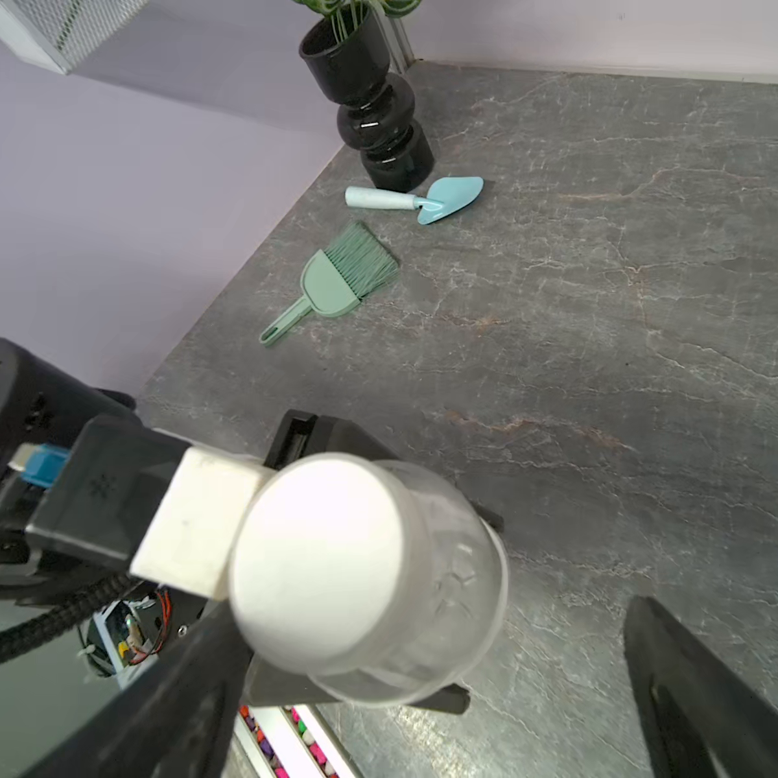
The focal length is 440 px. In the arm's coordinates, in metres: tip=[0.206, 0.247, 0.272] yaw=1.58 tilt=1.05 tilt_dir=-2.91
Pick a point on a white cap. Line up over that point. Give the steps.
White cap: pixel (320, 559)
Spot straight below the gripper: (484, 636)
Error right in the image ≈ -0.018 m
Error up in the image ≈ 0.010 m
Image right, in the arm's axes = (cos(yaw), sin(yaw)) = (cos(1.58), sin(1.58)) = (-0.009, 1.000)
Image up, in the arm's axes = (-sin(yaw), cos(yaw)) = (-1.000, -0.009)
Move = error right × image right + error up × image up = -0.018 × (-0.009, 1.000) + 0.010 × (-1.000, -0.009) = (-0.010, -0.018) m
Goal = tip + move = (0.206, 0.247) + (-0.010, -0.018) = (0.196, 0.229) m
Length of the move = √((-0.010)² + (-0.018)²) = 0.021 m
Lined up before moving (within 0.02 m)? 0.021 ≥ 0.02, so no
